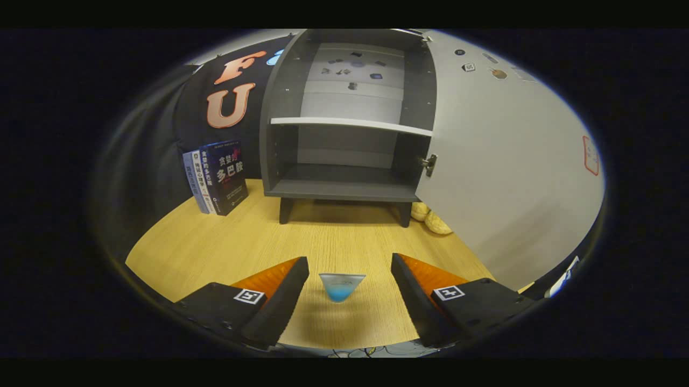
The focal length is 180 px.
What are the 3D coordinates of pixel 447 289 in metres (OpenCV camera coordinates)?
(0.052, 0.054, 0.071)

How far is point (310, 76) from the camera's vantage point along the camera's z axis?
50.1 centimetres

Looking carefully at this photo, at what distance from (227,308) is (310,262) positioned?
32.9 cm

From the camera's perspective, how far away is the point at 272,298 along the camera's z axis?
77 mm

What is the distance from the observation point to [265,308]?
0.065 m

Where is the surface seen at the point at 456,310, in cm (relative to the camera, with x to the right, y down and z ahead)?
(4.8, 5.6, 5.2)

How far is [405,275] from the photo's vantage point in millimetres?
107

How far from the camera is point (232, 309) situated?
52 millimetres

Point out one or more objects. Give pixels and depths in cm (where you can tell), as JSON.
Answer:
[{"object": "dark grey cabinet", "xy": [280, 160]}, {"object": "pale shelf", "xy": [350, 122], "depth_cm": 38.5}, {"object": "small clear cup", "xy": [341, 286]}, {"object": "wooden table", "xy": [226, 242]}]

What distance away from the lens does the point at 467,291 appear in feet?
0.211

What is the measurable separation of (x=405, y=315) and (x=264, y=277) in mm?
294

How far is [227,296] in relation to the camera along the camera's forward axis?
0.061 metres

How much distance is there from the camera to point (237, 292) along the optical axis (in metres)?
0.068
